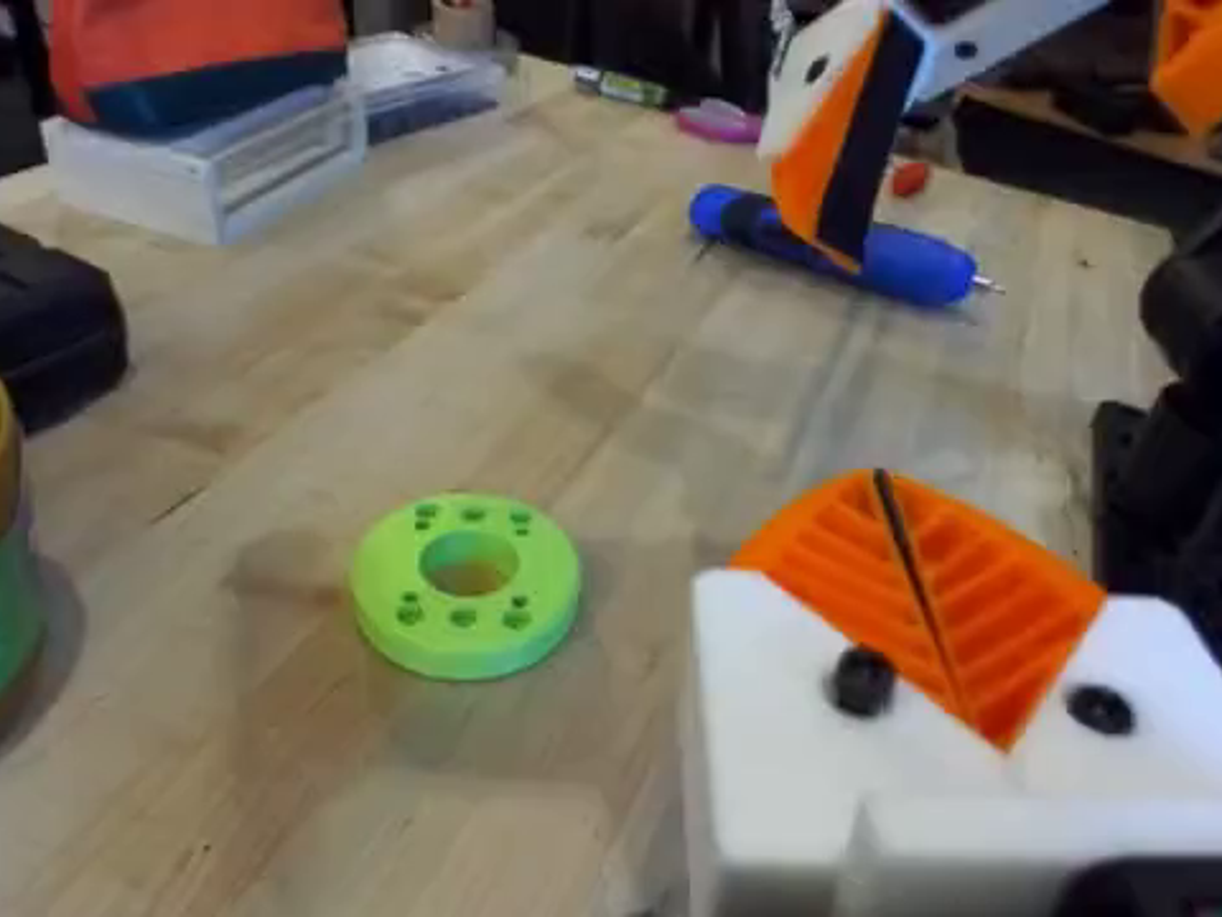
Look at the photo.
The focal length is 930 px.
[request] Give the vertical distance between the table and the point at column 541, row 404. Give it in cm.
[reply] 0.0
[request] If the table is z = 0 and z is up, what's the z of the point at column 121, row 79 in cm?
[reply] 8.8
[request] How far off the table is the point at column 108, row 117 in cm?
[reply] 6.6
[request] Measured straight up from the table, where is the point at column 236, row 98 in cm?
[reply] 6.4
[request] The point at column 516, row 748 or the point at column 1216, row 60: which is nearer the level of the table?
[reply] point at column 516, row 748
